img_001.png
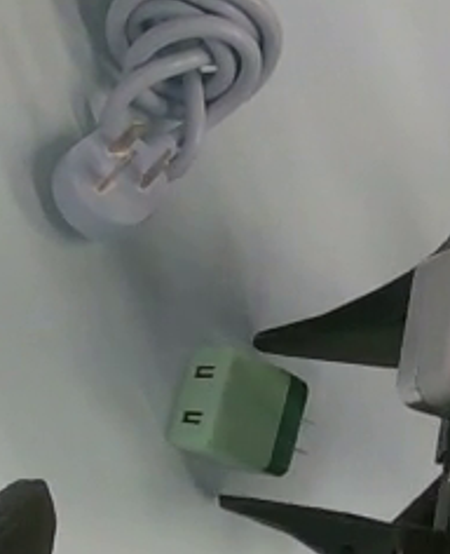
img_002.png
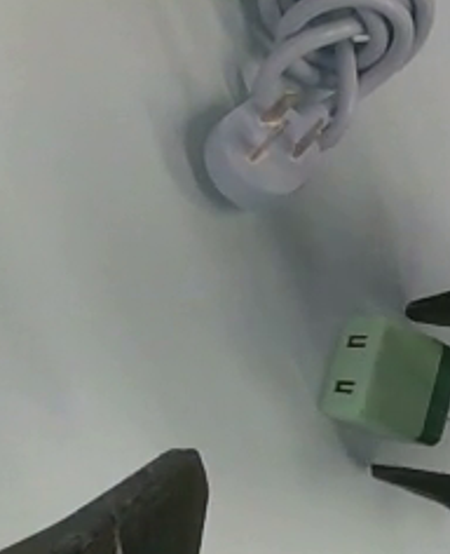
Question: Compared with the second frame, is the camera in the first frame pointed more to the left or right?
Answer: right

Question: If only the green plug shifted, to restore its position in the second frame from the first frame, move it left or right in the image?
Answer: right

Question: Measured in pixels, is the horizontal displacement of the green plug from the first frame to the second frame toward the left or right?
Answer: right

